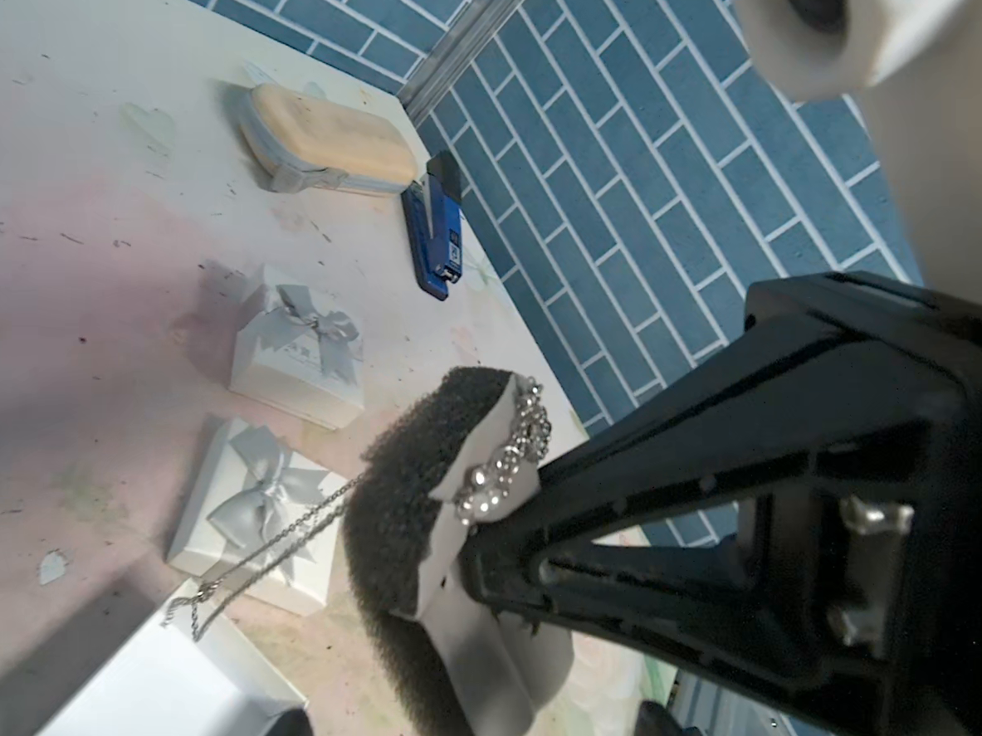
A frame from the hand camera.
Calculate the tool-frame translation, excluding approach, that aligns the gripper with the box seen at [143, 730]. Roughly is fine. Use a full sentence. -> The alignment correction needed for the box seen at [143, 730] in gripper coordinates is 13 centimetres left and 12 centimetres down.
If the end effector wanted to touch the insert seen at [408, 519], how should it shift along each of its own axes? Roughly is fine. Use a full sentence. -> From the current fingertip position, the insert seen at [408, 519] is reached by moving 1 centimetre to the left, 3 centimetres up and 1 centimetre forward.
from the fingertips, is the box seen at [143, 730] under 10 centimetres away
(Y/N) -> N
